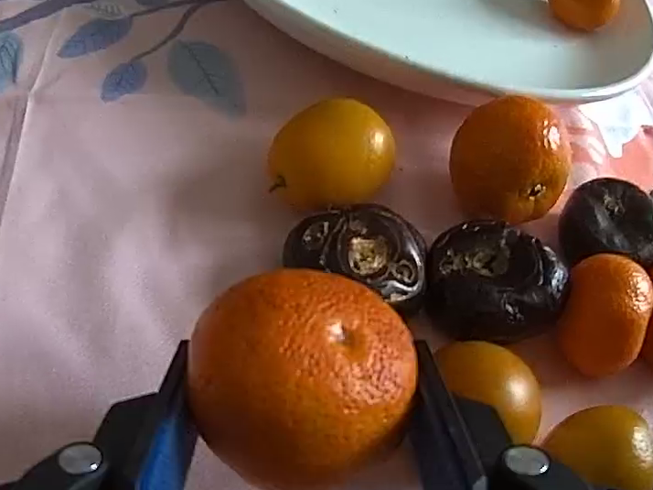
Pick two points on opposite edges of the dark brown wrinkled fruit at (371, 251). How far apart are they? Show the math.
Physical span ≈ 3.9 cm
Edges: (299, 222), (423, 272)
Span in the image = √((423 - 299)² + (272 - 222)²) = 134 px
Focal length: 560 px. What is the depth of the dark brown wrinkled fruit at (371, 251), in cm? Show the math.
Depth = focal length × physical span / span in the image = 560 × 3.9 / 134 = 16.3 cm
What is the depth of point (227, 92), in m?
0.210
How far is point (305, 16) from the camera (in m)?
0.188
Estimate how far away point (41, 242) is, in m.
0.164
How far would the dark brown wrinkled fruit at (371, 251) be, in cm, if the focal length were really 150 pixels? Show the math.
Depth = focal length × physical span / span in the image = 150 × 3.9 / 134 = 4.4 cm
